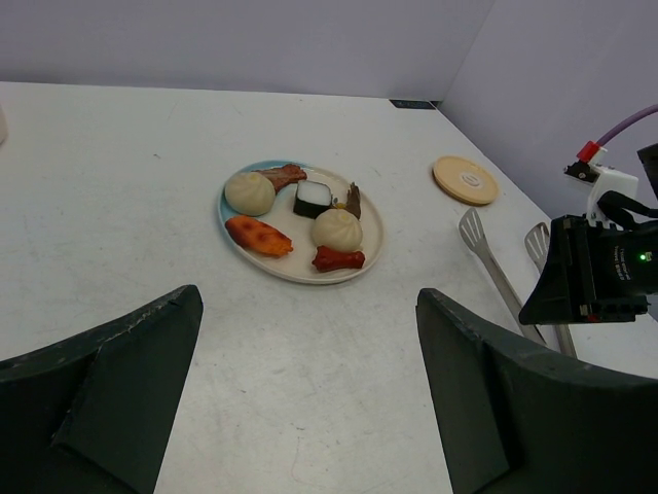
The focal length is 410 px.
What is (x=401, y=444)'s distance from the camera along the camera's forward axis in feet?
1.148

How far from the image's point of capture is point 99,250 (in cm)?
39.7

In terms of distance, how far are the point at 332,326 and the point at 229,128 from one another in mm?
351

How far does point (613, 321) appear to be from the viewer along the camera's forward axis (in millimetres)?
357

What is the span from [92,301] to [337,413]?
0.790 feet

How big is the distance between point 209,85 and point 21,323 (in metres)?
0.470

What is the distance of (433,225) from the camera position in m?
0.574

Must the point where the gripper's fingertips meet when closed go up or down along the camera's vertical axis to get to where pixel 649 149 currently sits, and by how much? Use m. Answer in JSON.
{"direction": "up", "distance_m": 0.093}

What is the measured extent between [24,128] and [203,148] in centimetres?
20.8

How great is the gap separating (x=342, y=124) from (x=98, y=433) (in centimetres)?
67.3

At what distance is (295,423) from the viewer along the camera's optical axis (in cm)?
33.7

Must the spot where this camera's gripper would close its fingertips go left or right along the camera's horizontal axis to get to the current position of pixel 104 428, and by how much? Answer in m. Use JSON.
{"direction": "left", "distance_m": 0.042}

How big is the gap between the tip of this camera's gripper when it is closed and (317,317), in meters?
0.271

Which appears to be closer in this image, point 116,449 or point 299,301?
point 116,449

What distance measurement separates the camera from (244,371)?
35.6 centimetres

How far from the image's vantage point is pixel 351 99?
772 millimetres

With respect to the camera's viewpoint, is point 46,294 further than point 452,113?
No

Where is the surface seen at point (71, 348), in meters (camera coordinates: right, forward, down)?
(-0.055, 0.088, 0.021)

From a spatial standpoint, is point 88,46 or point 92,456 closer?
point 92,456

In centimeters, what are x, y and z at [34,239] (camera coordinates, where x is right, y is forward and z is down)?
(-27.6, 38.5, -1.1)

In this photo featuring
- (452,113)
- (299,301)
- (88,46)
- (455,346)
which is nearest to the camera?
(455,346)

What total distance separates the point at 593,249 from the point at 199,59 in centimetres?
58.6

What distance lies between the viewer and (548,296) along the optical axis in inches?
15.81

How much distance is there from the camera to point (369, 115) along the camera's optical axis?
2.456ft

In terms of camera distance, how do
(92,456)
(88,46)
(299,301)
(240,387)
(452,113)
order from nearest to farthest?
1. (92,456)
2. (240,387)
3. (299,301)
4. (88,46)
5. (452,113)

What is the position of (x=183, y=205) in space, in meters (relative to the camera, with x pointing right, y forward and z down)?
(-0.160, 0.468, -0.053)

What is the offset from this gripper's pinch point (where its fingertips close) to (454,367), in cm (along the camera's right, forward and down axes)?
(4.0, -4.4, 1.4)
